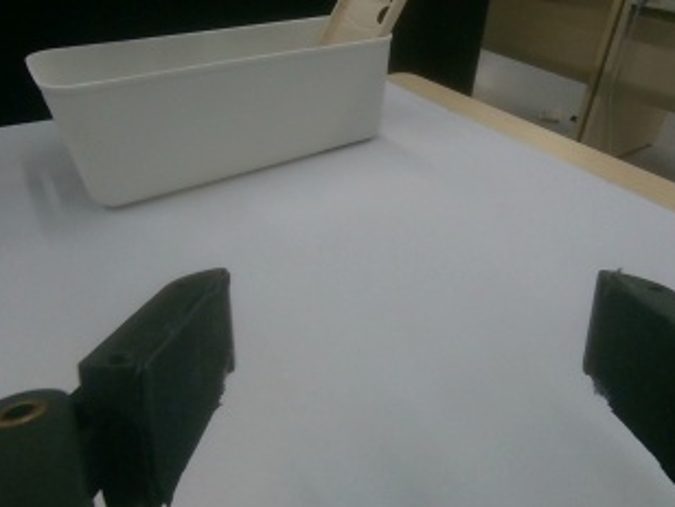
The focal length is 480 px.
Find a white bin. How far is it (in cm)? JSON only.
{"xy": [182, 110], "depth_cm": 34.2}
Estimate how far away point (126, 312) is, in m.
0.273
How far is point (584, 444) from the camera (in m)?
0.214
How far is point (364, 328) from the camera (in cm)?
26.8
